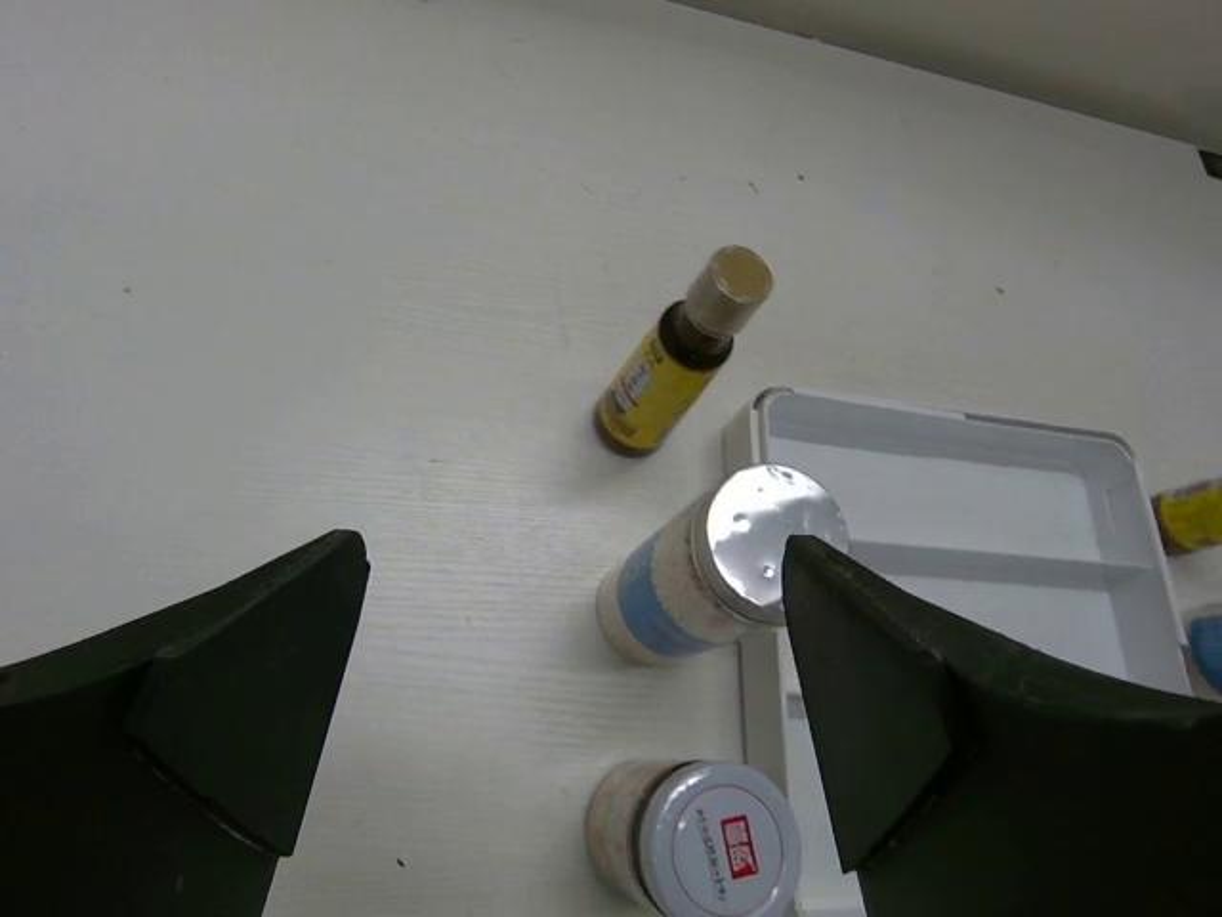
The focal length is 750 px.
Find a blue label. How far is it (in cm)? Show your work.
Position in the image: (646, 619)
Opposite edges: (630, 558), (681, 656)
Span in pixels = √((681 − 630)² + (656 − 558)²) = 110 px
True span ≈ 4.9 cm
Distance = focal length × true span ÷ span in pixels = 750 × 4.9 ÷ 110 = 33.4 cm
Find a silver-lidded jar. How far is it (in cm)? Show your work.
Position in the image: (697, 587)
Opposite edges: (678, 517), (766, 627)
Span in pixels = √((766 − 678)² + (627 − 517)²) = 141 px
True span ≈ 5.1 cm
Distance = focal length × true span ÷ span in pixels = 750 × 5.1 ÷ 141 = 27.1 cm
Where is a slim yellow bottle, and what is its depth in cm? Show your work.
Position in the image: (684, 348)
Opposite edges: (653, 328), (712, 374)
Span in pixels = √((712 − 653)² + (374 − 328)²) = 75 px
True span ≈ 3.4 cm
Distance = focal length × true span ÷ span in pixels = 750 × 3.4 ÷ 75 = 34.0 cm
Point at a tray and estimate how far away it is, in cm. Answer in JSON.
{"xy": [1016, 524], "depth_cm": 47.7}
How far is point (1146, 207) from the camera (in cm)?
64.6
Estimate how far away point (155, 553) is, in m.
0.34
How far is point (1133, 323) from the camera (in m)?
0.59
